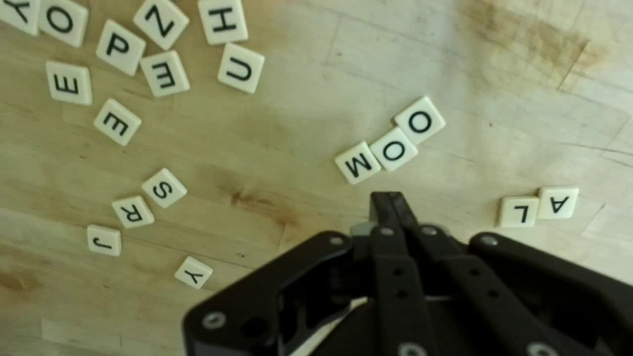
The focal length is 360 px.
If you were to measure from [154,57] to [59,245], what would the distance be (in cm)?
14.8

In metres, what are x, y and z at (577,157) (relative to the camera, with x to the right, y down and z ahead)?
(0.134, -0.012, 0.189)

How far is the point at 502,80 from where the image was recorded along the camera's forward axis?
0.567ft

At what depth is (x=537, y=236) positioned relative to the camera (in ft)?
0.700

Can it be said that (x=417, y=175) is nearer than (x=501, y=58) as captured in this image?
No

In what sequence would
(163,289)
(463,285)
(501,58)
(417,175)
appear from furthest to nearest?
(163,289), (417,175), (501,58), (463,285)

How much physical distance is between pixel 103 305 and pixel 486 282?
0.265 metres

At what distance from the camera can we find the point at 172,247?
23.0 cm

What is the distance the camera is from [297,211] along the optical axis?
213 mm

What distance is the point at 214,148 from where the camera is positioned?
0.647ft

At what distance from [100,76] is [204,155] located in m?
0.063

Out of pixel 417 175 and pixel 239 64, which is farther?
pixel 417 175

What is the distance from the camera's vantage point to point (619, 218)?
205 millimetres

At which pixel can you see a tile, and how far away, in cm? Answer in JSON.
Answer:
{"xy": [558, 203], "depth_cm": 19.8}

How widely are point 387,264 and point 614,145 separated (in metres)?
0.161

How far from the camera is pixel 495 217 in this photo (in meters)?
0.208

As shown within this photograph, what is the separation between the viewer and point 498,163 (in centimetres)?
19.3

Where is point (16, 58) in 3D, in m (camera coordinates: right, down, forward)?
(-0.150, -0.060, 0.180)
